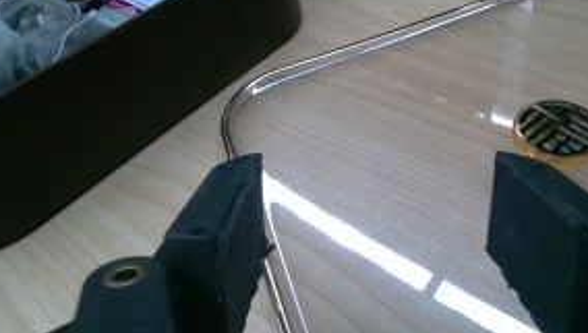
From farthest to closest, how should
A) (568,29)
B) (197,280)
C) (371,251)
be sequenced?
1. (568,29)
2. (371,251)
3. (197,280)

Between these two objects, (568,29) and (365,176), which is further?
(568,29)

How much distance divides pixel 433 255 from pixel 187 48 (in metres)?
0.160

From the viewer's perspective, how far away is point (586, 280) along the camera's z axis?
0.066 metres

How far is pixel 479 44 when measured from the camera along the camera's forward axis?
250 mm

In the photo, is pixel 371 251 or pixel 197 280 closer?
pixel 197 280

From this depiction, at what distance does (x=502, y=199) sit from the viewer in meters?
0.091

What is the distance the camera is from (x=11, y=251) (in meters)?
0.220

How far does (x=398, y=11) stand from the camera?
0.289 meters

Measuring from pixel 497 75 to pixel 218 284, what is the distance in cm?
21.2

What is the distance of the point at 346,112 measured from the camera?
23.5 cm

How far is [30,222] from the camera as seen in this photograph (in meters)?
0.221

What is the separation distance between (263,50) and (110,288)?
229 millimetres

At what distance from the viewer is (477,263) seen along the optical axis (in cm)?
16.7

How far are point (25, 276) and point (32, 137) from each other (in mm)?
61

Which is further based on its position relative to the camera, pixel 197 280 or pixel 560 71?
pixel 560 71

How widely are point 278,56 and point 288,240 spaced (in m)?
0.134

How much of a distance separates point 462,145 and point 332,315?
0.099m

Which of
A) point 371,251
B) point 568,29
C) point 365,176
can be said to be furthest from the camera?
point 568,29

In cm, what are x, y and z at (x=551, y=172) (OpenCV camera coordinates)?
(5.1, 0.1, 8.4)

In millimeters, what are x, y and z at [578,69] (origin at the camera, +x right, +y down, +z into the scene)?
(150, -51, 221)

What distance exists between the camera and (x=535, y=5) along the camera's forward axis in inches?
10.41

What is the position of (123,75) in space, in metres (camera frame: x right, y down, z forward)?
(-0.080, -0.043, 0.220)
